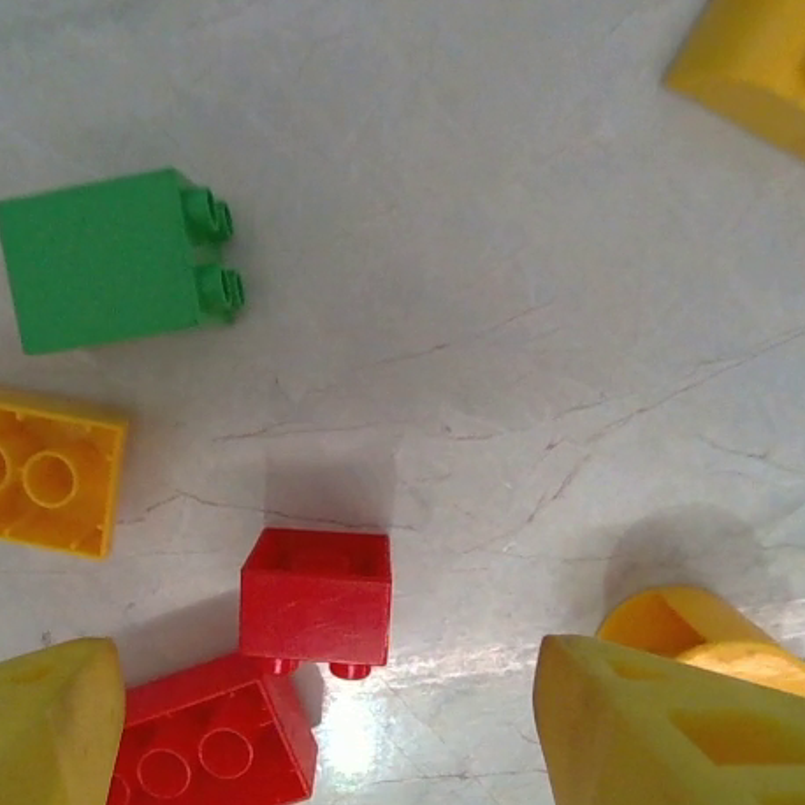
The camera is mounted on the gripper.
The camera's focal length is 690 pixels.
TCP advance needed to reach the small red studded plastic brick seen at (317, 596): 4.4 centimetres.
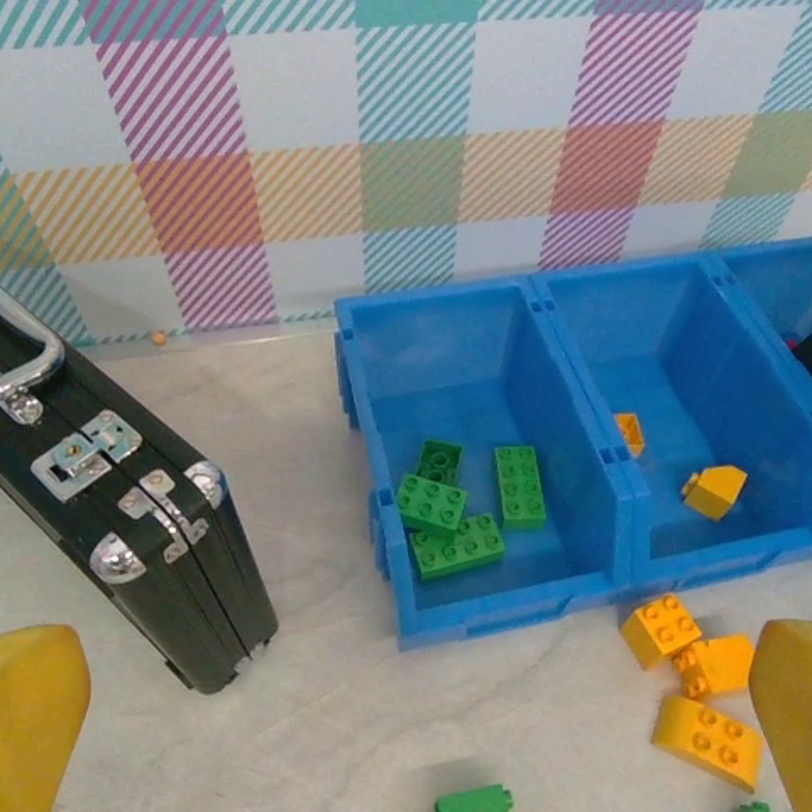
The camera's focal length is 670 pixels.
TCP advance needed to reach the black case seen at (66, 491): 16.3 centimetres.
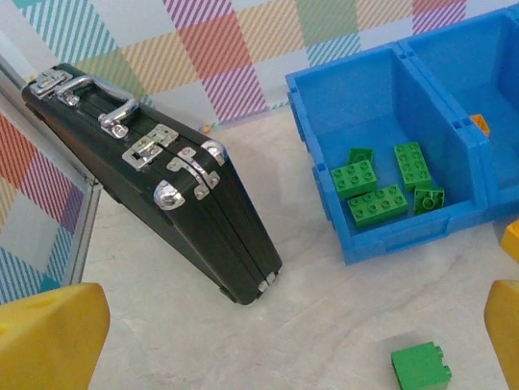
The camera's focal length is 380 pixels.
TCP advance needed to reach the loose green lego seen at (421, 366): 13.9 centimetres.
